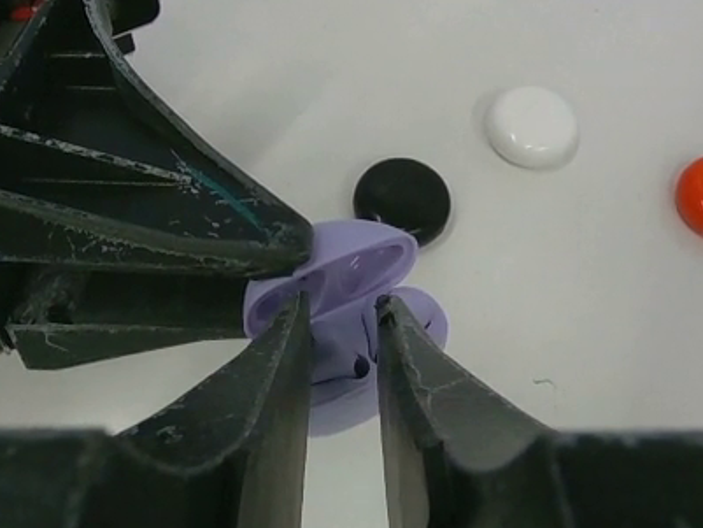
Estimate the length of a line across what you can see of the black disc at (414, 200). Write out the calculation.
Actual span ≈ 4.7 cm
Endpoints: (362, 177), (448, 216)
Apparent span = √((448 - 362)² + (216 - 177)²) = 94 px
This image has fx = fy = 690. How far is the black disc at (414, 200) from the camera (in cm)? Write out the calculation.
Depth = focal length · actual span / apparent span = 690 · 4.7 / 94 = 34.5 cm
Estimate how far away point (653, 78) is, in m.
0.410
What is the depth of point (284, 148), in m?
0.369
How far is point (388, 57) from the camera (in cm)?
40.3
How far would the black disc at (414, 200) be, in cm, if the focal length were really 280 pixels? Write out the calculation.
Depth = focal length · actual span / apparent span = 280 · 4.7 / 94 = 14.0 cm
